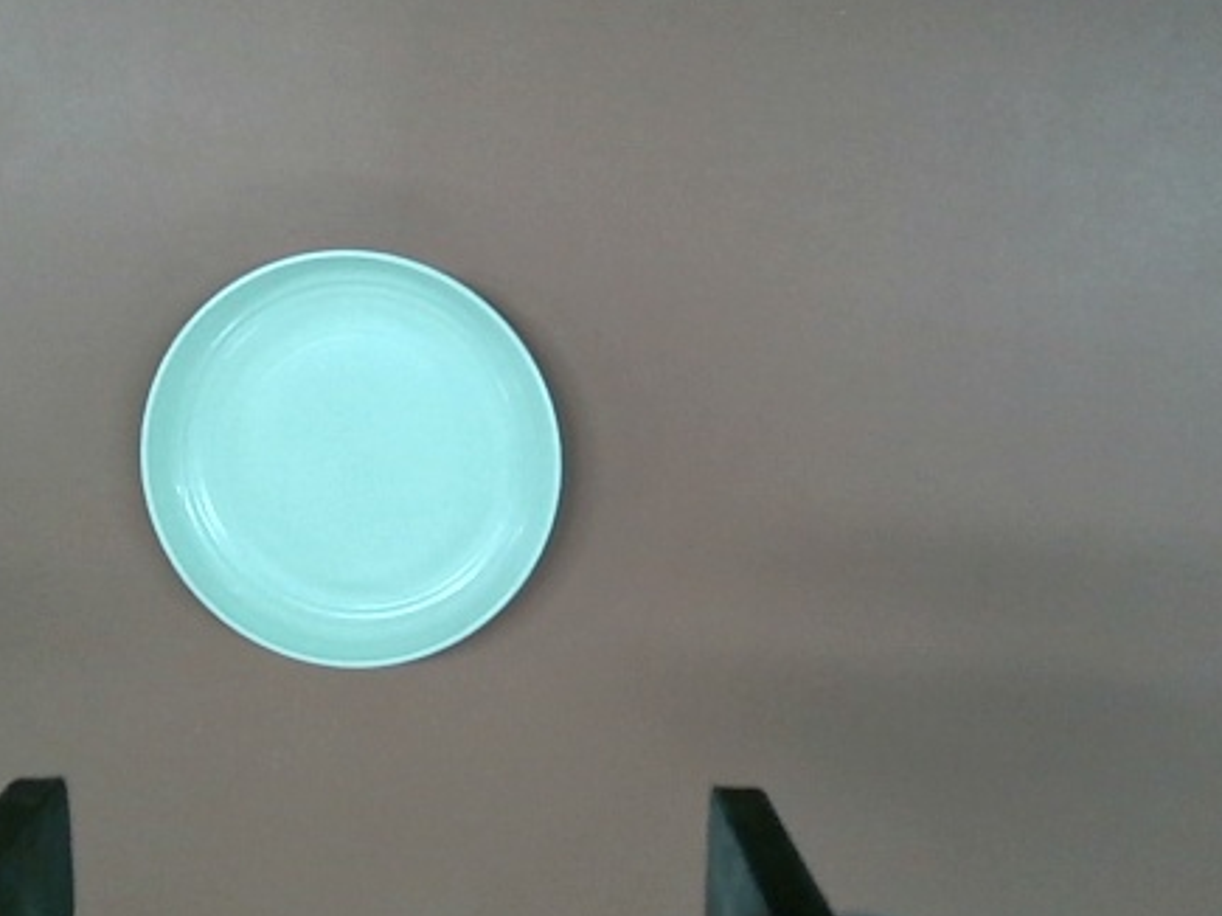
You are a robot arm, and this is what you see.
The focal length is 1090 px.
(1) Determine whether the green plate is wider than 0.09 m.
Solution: yes
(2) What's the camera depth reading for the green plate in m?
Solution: approximately 0.53 m
